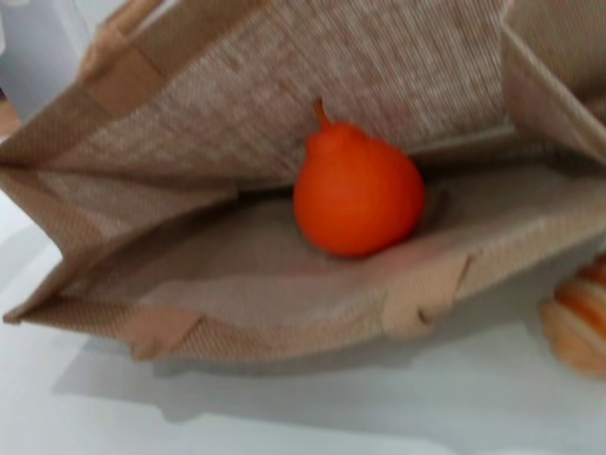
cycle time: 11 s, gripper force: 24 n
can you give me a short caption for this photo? a bright fruit-shaped item with a stem rests inside an open tan woven bag on a white surface.
Is the spot at pixel [195, 326] or the striped orange-and-cream bread loaf at [578, 323] the nearer one? The striped orange-and-cream bread loaf at [578, 323] is closer.
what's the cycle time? 11 s
Pick the farther one: the spot at pixel [590, 248] or the spot at pixel [295, 437]. The spot at pixel [590, 248] is farther.
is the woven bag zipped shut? no, it's open
The striped orange-and-cream bread loaf at [578, 323] is how far from the spot at pixel [285, 159]? No need to be exact. Somewhere around 0.20 meters.
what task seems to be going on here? it looks like something is being put into or taken out of a woven bag.
How much greater is the camera distance to the spot at pixel [285, 159] than to the spot at pixel [326, 421]? No need to be exact. My estimate is 0.09 meters.
